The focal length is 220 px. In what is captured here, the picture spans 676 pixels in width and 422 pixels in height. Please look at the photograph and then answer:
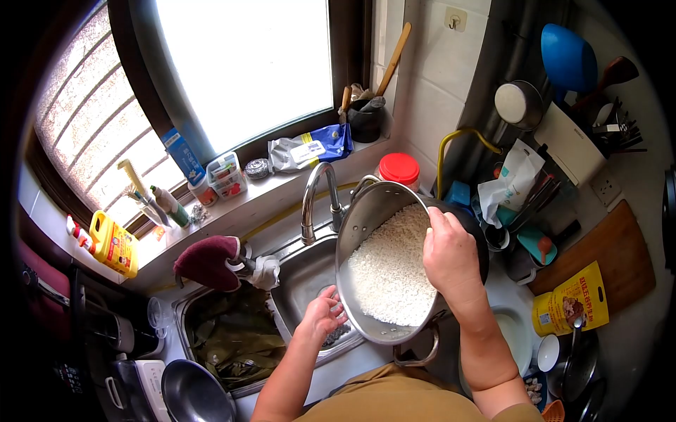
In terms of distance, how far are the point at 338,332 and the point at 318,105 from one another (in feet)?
2.41

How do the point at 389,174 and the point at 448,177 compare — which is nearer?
the point at 389,174

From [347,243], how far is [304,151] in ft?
0.97

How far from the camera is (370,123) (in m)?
0.61

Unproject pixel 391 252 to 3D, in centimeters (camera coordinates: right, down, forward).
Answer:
(10.5, 8.4, 53.6)

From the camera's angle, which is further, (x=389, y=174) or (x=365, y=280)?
(x=389, y=174)

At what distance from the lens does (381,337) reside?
1.266 ft

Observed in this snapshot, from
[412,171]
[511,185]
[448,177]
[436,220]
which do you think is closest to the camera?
[436,220]

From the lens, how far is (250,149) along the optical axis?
575 millimetres

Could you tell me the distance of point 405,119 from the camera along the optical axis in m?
0.62

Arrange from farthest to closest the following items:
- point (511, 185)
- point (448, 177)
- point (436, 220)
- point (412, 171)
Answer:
1. point (448, 177)
2. point (412, 171)
3. point (511, 185)
4. point (436, 220)

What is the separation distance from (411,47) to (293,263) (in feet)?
2.46

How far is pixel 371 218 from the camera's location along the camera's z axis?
1.797 feet

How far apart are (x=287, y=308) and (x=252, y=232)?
277 mm

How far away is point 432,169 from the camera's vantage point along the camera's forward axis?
0.64m

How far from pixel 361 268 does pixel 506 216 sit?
1.445 feet

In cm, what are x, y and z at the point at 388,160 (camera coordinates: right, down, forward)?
(10.8, -16.6, 58.8)

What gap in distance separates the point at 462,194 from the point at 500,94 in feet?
1.15

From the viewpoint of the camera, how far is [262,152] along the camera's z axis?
1.925 ft

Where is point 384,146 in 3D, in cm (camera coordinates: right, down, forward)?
(11.9, -25.1, 71.6)

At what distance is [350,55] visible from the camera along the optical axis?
1.778ft

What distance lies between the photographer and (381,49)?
54.6 centimetres
